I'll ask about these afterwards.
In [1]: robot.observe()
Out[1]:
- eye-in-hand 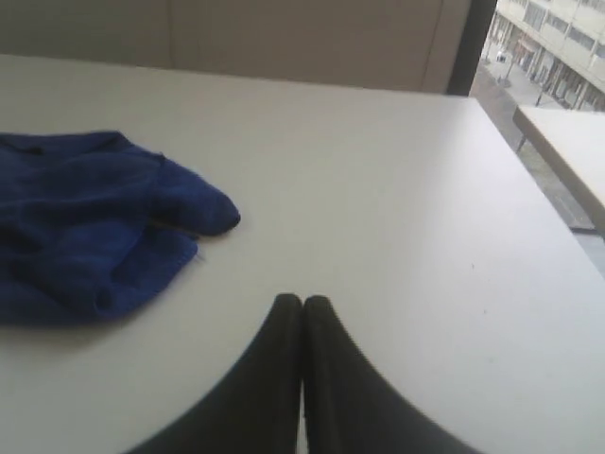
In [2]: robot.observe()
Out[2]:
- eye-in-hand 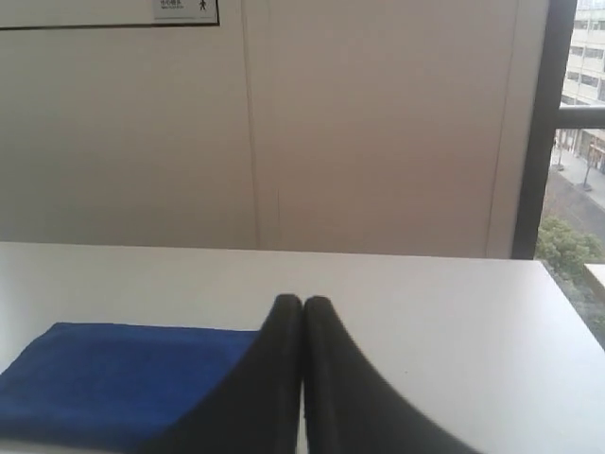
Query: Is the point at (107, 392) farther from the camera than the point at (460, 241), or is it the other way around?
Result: point at (460, 241)
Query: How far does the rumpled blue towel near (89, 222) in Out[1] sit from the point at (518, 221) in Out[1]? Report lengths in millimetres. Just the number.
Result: 386
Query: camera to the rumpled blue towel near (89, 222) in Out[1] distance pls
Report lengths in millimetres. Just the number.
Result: 377
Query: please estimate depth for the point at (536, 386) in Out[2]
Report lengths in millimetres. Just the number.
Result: 503
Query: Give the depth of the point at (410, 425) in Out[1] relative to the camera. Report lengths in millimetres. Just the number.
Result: 66
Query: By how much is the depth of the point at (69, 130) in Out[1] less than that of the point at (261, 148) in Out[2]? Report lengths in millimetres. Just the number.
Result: 379
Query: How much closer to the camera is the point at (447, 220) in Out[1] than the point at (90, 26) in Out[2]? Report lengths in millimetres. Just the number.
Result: 409
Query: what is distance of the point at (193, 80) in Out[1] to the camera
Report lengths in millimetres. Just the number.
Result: 689
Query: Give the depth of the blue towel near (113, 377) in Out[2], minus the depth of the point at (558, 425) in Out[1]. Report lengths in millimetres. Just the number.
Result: 242
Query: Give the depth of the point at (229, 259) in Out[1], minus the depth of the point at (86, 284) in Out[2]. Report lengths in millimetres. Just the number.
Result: -373
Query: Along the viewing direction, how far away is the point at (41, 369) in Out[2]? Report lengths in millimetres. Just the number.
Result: 538
